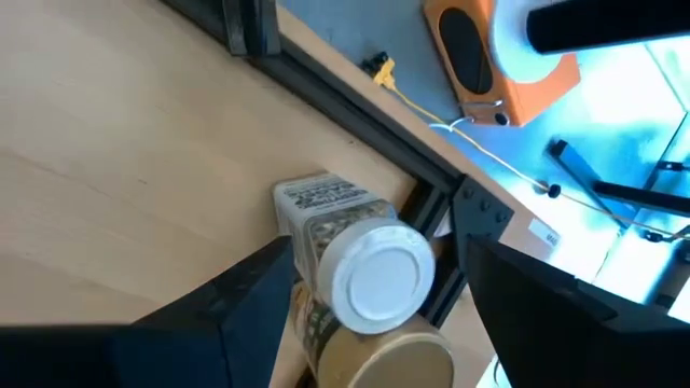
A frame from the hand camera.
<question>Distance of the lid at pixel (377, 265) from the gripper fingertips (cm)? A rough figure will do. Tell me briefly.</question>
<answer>2 centimeters in a straight line.</answer>
